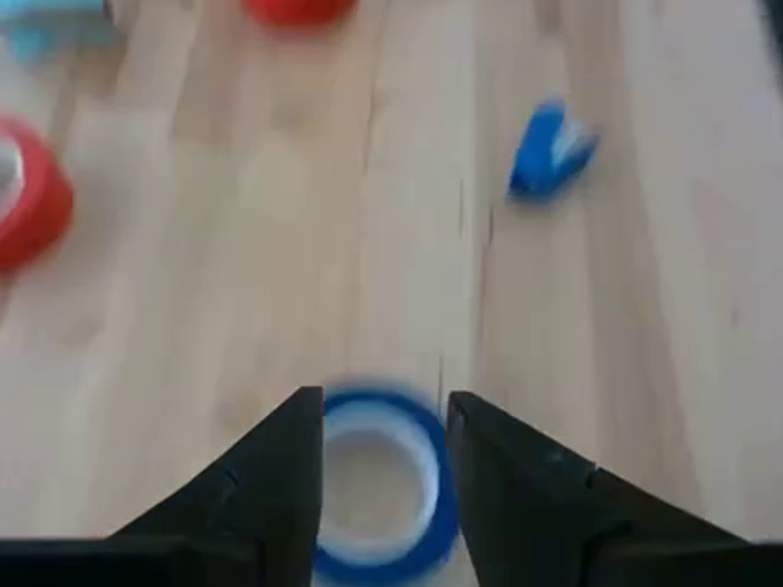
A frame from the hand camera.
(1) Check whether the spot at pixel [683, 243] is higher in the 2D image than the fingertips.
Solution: Yes
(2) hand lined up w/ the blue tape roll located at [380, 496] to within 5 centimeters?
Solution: No
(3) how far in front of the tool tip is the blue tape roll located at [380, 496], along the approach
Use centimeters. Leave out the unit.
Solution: 6.8
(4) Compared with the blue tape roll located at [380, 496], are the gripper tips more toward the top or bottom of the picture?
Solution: Top
